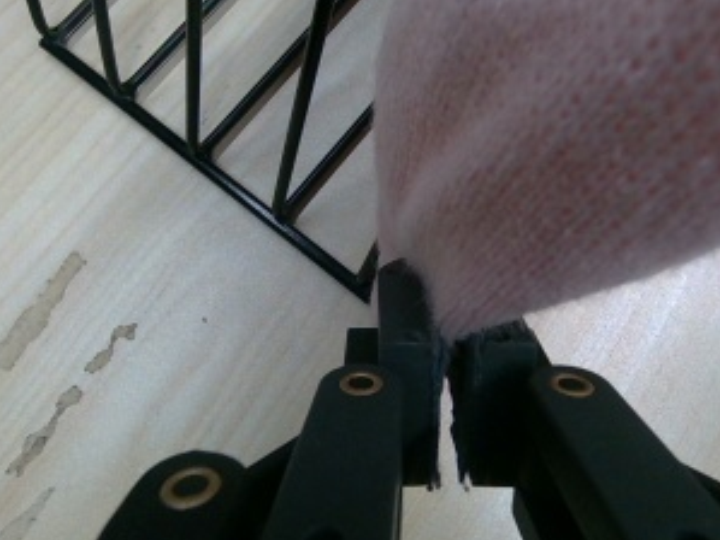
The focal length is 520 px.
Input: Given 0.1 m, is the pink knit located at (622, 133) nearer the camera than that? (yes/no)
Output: yes
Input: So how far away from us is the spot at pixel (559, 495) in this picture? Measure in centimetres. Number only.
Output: 7
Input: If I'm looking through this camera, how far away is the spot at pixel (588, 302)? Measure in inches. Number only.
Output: 6
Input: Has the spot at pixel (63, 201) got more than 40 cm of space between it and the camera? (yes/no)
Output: no
